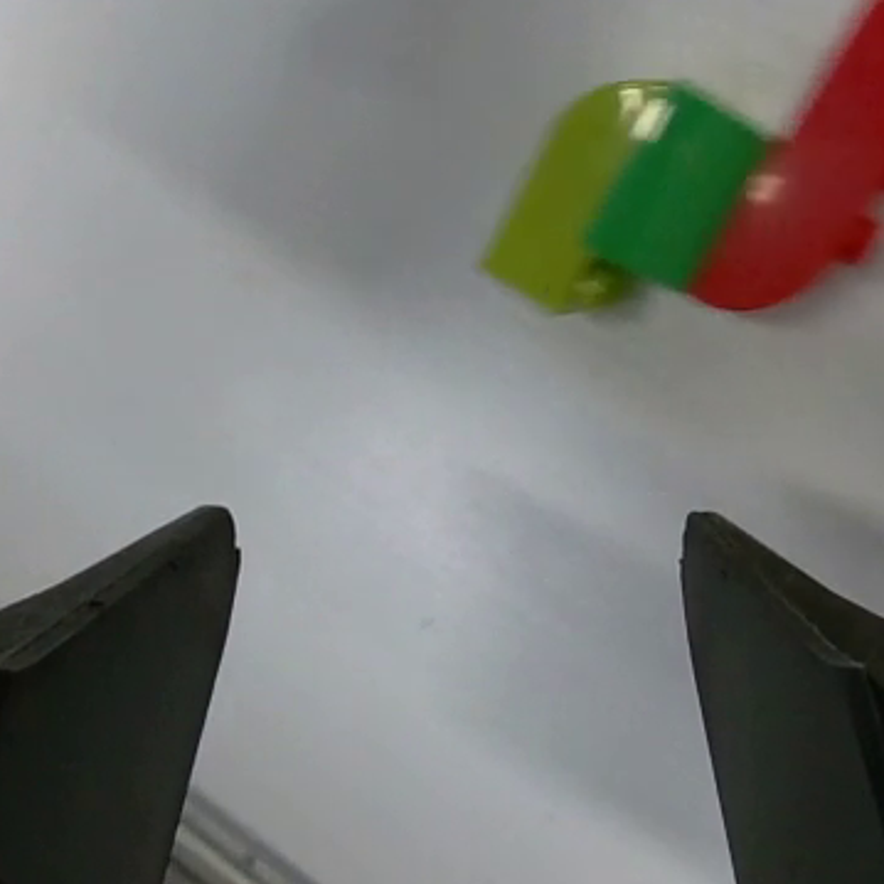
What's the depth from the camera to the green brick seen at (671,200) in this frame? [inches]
6.7
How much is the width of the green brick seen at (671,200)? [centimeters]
2.0
